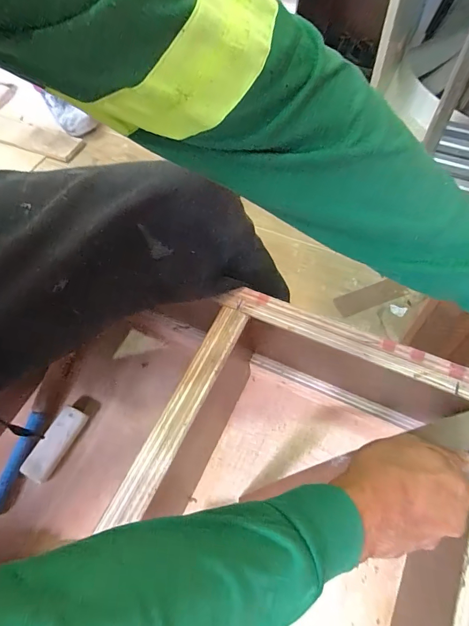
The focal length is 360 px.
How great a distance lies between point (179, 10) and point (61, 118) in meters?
1.32

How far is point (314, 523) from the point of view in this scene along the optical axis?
231 mm

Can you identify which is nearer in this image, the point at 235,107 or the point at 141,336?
the point at 235,107

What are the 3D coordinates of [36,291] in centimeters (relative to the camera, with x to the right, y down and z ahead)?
(-20.5, -2.2, 37.6)

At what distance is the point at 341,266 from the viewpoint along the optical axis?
35.25 inches

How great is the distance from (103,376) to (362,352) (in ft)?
1.29

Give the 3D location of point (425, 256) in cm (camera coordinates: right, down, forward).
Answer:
(15.2, -4.4, 28.9)

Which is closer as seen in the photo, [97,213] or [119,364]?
[97,213]

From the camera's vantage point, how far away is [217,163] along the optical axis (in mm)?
249

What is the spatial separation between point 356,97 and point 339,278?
686 millimetres

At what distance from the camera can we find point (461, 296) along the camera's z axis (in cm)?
30.9

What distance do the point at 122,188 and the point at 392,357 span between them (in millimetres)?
332

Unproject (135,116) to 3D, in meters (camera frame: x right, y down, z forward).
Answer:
(-0.058, -0.115, 0.213)

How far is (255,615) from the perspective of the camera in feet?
0.67

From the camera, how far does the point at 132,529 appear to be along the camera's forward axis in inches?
8.94

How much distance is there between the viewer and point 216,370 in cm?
40.6

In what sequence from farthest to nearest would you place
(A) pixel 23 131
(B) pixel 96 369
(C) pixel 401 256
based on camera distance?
(A) pixel 23 131 > (B) pixel 96 369 > (C) pixel 401 256

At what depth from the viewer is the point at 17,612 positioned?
167mm

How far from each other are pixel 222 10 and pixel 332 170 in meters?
0.12

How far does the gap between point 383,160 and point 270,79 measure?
3.73 inches

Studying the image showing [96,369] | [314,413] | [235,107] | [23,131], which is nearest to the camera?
[235,107]

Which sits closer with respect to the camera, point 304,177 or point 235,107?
point 235,107

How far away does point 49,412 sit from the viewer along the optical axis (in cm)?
53.5
